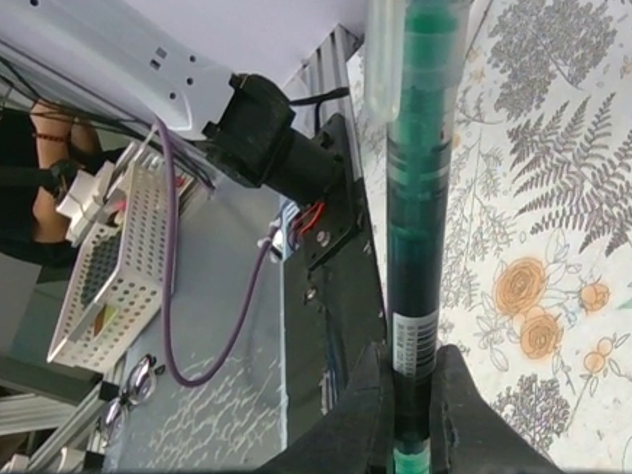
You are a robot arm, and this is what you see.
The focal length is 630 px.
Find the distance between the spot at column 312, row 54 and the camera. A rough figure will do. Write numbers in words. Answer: ninety centimetres
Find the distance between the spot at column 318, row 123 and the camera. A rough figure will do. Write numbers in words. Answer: seventy-three centimetres
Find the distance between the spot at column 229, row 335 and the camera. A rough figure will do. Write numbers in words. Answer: seventy centimetres
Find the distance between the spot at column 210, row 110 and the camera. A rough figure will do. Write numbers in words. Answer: fifty-five centimetres
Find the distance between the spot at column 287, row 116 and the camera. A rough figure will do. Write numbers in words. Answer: sixty centimetres
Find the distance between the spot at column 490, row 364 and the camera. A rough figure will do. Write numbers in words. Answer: thirty-seven centimetres
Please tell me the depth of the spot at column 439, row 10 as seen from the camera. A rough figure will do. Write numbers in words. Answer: seven centimetres
